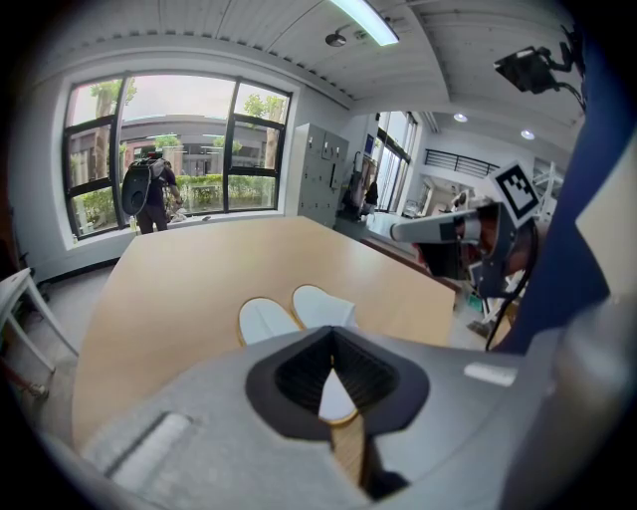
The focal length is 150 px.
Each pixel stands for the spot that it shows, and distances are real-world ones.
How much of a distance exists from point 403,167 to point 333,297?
6.791 m

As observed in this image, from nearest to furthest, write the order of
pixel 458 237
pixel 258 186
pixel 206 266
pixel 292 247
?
pixel 458 237, pixel 206 266, pixel 292 247, pixel 258 186

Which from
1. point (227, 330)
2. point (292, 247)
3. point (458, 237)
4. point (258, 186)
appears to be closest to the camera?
point (458, 237)

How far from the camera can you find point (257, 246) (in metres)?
0.514

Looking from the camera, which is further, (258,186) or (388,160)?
(388,160)

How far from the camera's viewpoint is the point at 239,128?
1653mm

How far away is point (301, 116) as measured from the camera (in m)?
1.880

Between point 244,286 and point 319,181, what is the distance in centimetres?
225.7

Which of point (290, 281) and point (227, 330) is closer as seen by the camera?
point (227, 330)

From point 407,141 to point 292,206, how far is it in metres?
5.700

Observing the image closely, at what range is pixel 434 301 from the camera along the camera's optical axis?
376mm

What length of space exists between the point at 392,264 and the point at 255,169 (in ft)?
8.136

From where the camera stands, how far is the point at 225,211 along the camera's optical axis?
2044mm

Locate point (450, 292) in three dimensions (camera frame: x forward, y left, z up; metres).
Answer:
(0.427, -0.449, -0.140)

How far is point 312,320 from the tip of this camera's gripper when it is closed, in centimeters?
17.8

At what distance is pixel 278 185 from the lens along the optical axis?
8.032 ft

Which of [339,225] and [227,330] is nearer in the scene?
[227,330]

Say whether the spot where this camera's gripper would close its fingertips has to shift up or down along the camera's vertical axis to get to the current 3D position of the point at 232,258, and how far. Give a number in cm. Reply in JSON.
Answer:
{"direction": "up", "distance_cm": 3.6}

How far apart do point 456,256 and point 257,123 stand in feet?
9.187

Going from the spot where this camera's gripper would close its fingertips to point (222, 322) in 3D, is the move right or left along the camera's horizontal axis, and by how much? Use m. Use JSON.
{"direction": "left", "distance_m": 0.191}

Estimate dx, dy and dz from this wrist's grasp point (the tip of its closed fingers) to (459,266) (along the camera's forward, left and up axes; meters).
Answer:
(0.064, -0.191, 0.033)

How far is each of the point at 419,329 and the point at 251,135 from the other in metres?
2.813

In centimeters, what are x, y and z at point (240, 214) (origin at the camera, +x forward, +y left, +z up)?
(210.2, 127.8, 58.9)

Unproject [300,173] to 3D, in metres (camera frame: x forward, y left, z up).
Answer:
(2.007, 0.335, 1.144)

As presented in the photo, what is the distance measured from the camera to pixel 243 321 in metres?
0.241

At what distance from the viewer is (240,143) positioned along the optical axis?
69.96 inches

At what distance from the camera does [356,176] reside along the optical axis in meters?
2.898
